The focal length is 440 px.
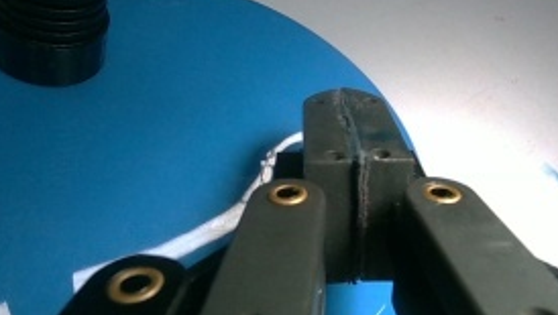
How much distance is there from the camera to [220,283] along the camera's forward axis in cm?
5.7

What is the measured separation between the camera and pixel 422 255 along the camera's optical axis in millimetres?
66

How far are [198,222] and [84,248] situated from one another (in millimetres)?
22

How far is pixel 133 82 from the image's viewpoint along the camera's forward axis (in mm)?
114

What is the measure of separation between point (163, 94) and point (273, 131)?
0.029 metres

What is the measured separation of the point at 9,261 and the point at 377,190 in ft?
0.217

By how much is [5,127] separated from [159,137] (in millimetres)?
30

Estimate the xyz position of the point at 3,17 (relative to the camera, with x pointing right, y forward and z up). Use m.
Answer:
(-0.055, 0.093, 0.028)

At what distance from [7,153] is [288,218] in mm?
61

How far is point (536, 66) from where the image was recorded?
260mm

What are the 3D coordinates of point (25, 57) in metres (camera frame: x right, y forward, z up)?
(-0.054, 0.099, 0.021)

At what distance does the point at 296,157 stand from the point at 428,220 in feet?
0.119

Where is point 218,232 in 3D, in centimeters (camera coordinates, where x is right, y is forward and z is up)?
(-1.3, 9.6, -1.6)

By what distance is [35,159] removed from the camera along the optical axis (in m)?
0.093

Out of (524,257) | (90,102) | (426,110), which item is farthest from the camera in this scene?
(426,110)

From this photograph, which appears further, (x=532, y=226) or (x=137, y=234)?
(x=532, y=226)

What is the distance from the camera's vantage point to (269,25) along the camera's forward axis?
0.147m

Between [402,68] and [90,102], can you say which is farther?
[402,68]

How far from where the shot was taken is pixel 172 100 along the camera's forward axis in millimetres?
114

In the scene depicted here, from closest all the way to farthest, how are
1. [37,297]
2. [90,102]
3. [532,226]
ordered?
[37,297]
[90,102]
[532,226]

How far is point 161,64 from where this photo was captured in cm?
12.1

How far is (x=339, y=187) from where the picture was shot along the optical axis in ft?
0.266

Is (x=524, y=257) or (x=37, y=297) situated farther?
(x=37, y=297)
